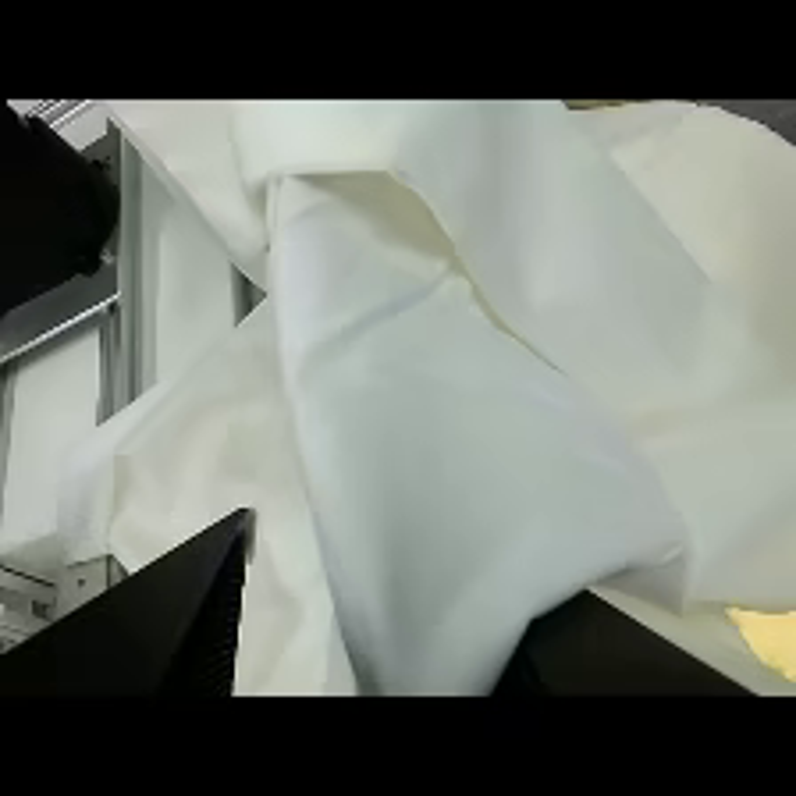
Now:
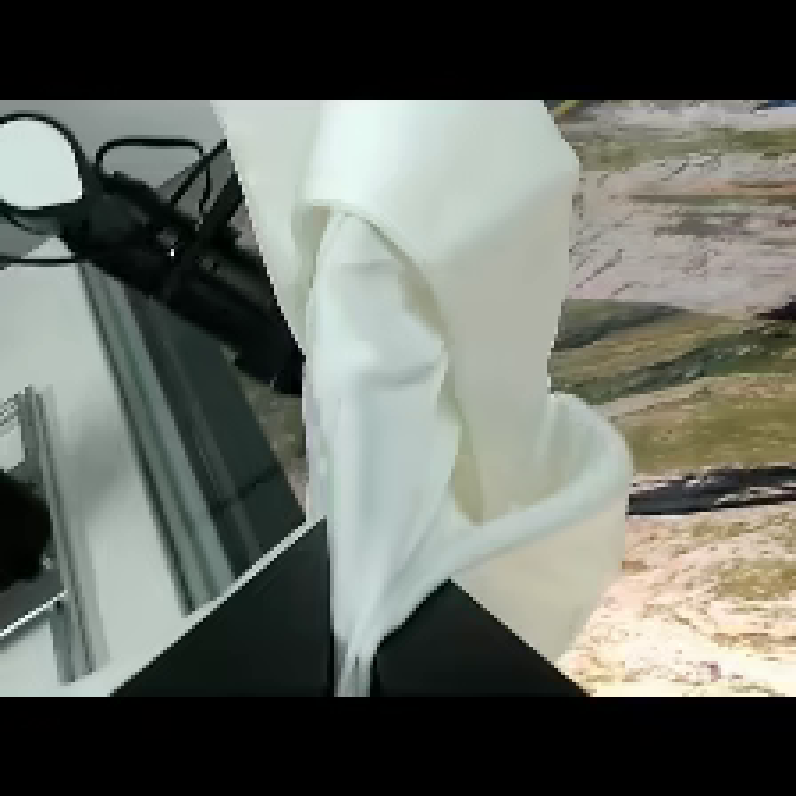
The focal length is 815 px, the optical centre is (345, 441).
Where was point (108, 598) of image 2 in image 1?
[167, 306]
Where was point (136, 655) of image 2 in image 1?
[183, 375]
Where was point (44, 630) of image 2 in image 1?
[101, 332]
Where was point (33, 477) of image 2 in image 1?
[114, 156]
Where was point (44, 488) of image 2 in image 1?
[122, 170]
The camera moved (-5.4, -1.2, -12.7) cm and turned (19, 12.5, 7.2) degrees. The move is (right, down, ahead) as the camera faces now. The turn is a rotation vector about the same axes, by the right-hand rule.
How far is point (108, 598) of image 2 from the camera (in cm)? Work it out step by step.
In image 1: (167, 306)
Lens distortion: small
Without the rotation = (167, 306) rotated by (-19, -12.5, -7.2) degrees = (-34, 617)
Parallax in x = -34 - 108 = -142 px
Pixels from centre = -34 - 345 = -379 px
Depth = (focal length * move right - pixels from centre * move ahead) / parallax = (815 * (-5.4) - (-379) * (-12.7)) / (-142) = (-4401 - 4813.3) / (-142) = -9214.3 / (-142) = 64.9 cm
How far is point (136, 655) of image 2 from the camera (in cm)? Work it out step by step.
In image 1: (183, 375)
Lens distortion: small
Without the rotation = (183, 375) rotated by (-19, -12.5, -7.2) degrees = (-14, 691)
Parallax in x = -14 - 136 = -150 px
Pixels from centre = -14 - 345 = -359 px
Depth = (focal length * move right - pixels from centre * move ahead) / parallax = (815 * (-5.4) - (-359) * (-12.7)) / (-150) = (-4401 - 4559.3) / (-150) = -8960.3 / (-150) = 59.7 cm
